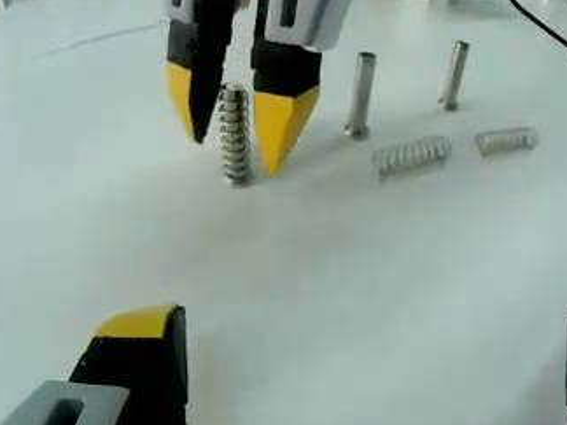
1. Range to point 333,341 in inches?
Approximately 5.7 inches.
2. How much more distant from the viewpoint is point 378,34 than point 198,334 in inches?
Approximately 10.6 inches.
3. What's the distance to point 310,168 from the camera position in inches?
Approximately 8.8 inches.
